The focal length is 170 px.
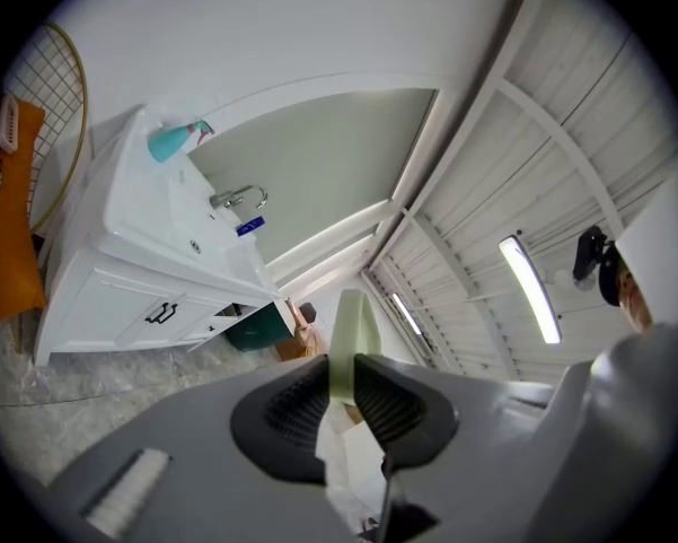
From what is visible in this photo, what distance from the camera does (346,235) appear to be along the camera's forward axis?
216.3 centimetres

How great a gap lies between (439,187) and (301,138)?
72.81 inches

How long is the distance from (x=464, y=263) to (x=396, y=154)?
178.5 cm

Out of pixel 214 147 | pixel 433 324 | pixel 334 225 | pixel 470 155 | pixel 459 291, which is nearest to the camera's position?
pixel 214 147

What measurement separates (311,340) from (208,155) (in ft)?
8.77

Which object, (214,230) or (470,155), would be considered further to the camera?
(470,155)

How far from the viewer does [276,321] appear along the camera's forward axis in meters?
1.39

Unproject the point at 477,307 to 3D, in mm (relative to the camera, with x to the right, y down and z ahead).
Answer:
(2270, 581, 2315)

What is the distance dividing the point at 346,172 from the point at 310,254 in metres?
1.04

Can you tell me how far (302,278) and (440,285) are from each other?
2609mm

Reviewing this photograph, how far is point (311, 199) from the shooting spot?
142.3cm

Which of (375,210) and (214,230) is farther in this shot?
(375,210)

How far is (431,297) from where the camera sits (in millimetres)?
3496

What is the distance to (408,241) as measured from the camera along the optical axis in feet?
10.38

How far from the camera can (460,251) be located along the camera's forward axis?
2134 mm

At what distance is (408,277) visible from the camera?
3.92 meters

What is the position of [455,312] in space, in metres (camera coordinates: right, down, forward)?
(2.298, 0.794, 2.951)

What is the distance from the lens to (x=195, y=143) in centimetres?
37.1

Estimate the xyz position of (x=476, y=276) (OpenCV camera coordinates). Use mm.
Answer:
(1979, 59, 2074)

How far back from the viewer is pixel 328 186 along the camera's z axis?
140.6cm

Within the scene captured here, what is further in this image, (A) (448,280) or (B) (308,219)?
(A) (448,280)

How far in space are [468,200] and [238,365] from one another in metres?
2.97

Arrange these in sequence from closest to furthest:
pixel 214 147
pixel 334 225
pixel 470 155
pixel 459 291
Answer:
pixel 214 147 < pixel 470 155 < pixel 334 225 < pixel 459 291
